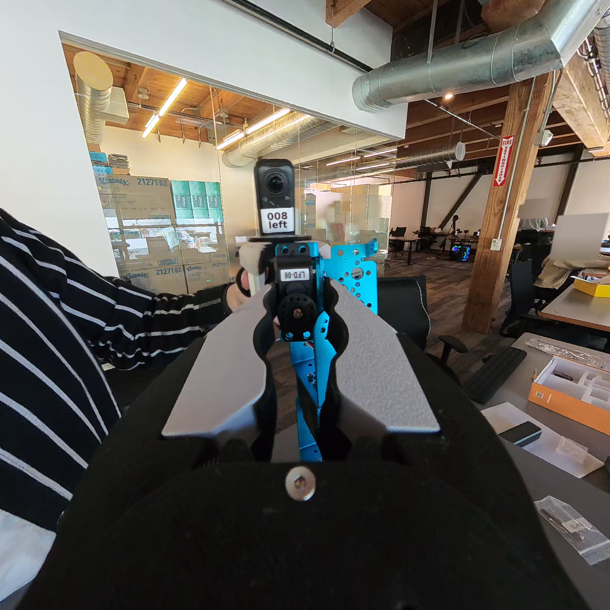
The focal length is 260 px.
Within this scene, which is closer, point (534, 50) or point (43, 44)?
point (43, 44)

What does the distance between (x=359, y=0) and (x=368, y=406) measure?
3409mm

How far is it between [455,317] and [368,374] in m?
4.182

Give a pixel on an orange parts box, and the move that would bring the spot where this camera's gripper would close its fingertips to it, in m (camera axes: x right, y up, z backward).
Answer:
(574,392), offset (1.030, -0.348, -0.823)

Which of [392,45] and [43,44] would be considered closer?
[43,44]

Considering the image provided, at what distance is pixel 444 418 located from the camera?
0.066 m

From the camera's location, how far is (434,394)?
0.237 ft

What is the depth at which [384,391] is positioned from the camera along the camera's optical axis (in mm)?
73

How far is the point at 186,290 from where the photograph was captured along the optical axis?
230.8cm

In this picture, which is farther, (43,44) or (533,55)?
(533,55)

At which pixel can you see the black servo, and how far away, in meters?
(295, 307), 0.134 meters

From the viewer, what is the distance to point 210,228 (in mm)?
2314

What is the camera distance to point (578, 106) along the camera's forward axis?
350.3 cm

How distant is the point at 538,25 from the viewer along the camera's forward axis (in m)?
1.721

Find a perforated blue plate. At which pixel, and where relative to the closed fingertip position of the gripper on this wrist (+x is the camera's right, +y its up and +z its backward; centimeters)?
(355, 277), offset (3.3, 0.4, -0.9)

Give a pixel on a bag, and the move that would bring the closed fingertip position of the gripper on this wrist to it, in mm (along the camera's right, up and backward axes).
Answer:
(574, 528), offset (310, -268, -139)

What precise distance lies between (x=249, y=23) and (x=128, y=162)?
2.339m

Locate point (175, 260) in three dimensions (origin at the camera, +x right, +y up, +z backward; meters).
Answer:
(-1.109, 0.381, -2.197)

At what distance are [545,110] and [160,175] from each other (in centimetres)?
544.7

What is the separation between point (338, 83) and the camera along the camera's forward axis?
2.696 m

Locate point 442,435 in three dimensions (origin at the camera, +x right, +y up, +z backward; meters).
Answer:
(0.033, -0.032, -0.062)

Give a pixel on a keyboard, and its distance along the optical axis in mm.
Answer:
(495, 373), 1156 mm
